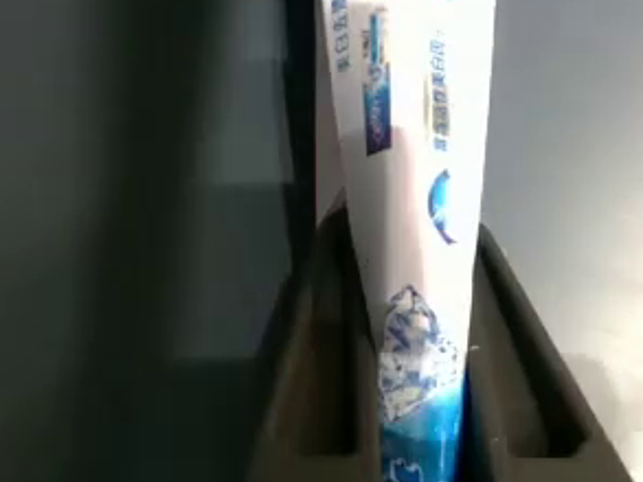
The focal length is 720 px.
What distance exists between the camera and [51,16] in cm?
15.2

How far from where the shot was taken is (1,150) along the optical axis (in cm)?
15.0

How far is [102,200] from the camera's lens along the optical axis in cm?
14.8

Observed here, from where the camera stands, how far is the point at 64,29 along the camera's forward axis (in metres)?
0.152
